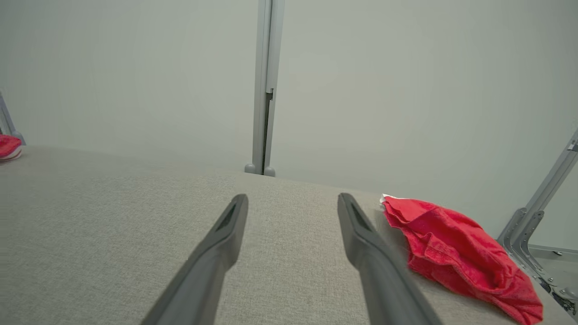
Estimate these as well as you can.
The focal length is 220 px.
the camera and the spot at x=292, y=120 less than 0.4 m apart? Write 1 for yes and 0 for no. 0
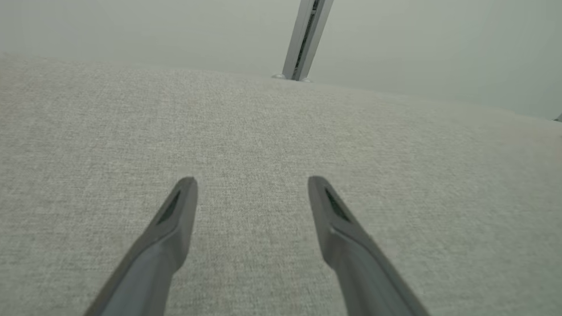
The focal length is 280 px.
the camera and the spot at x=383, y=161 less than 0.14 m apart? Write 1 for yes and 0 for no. 0
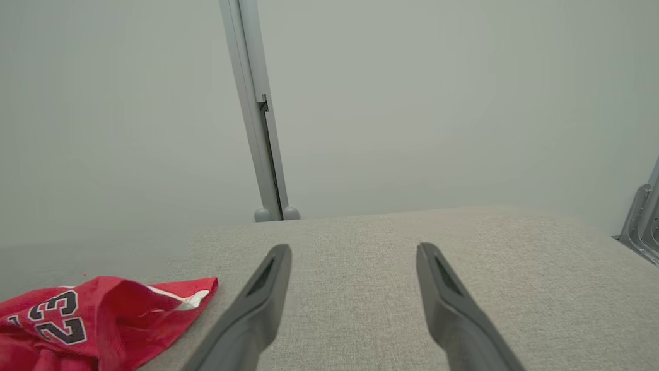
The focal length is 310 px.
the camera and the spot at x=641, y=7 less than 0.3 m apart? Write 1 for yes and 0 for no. 0
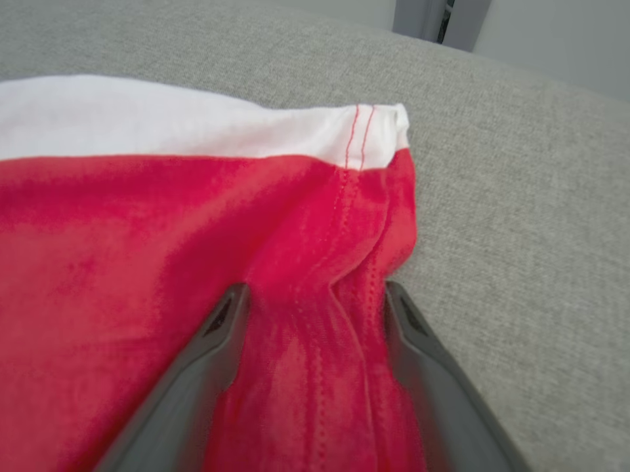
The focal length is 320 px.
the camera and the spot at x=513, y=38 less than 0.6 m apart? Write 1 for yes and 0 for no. 1
